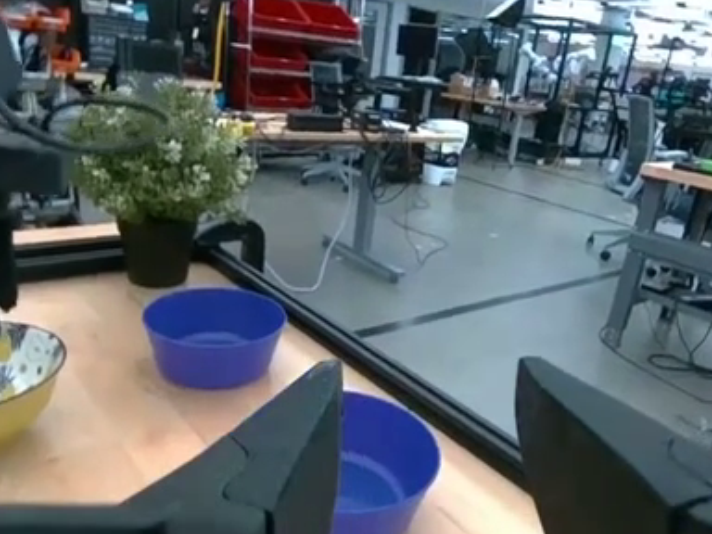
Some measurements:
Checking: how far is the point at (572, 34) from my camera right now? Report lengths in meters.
5.30
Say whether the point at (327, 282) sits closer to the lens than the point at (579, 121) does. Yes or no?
yes
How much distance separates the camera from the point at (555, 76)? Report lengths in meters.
5.34
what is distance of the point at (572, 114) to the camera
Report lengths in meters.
5.51
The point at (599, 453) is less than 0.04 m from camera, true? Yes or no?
no
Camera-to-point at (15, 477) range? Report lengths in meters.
0.37
